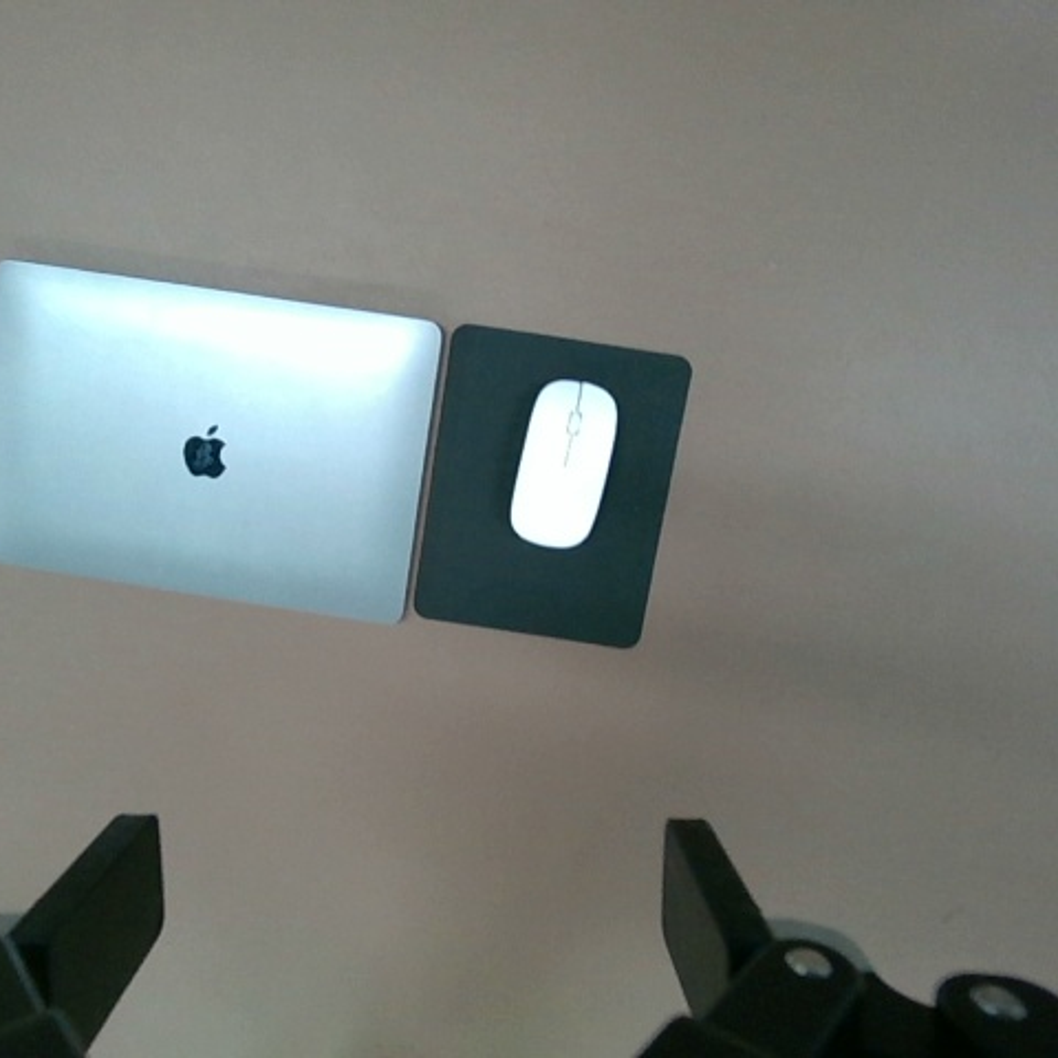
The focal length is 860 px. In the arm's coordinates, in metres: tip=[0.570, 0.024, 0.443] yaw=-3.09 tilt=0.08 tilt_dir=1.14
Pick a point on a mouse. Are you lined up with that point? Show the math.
Mouse: at (569, 446)
Going straight down, the gripper lands at: (473, 528)
Error right in the image: about 0.066 m
Error up in the image: about 0.057 m
Image right, in the arm's axes = (cos(yaw), sin(yaw)) = (cos(-3.09), sin(-3.09)) = (-0.999, -0.052)
Image up, in the arm's axes = (-sin(yaw), cos(yaw)) = (0.052, -0.999)
Move = error right * image right + error up * image up = 0.066 * (-0.999, -0.052) + 0.057 * (0.052, -0.999) = (-0.063, -0.060) m
Goal = tip + move = (0.570, 0.024) + (-0.063, -0.060) = (0.507, -0.036) m
Length of the move = sqrt((-0.063)^2 + (-0.060)^2) = 0.087 m
Lined up (within 0.02 m)? 0.087 >= 0.02, so no
